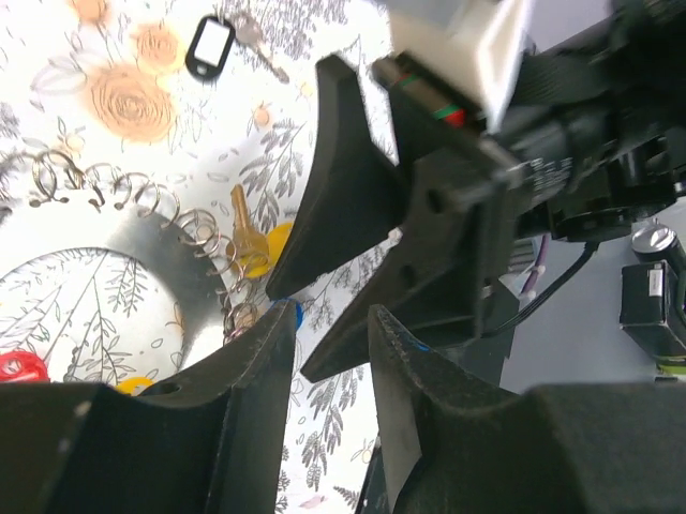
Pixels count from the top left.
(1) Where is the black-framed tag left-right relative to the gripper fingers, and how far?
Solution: 73 mm to the left
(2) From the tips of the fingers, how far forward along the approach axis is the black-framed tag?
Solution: 190 mm
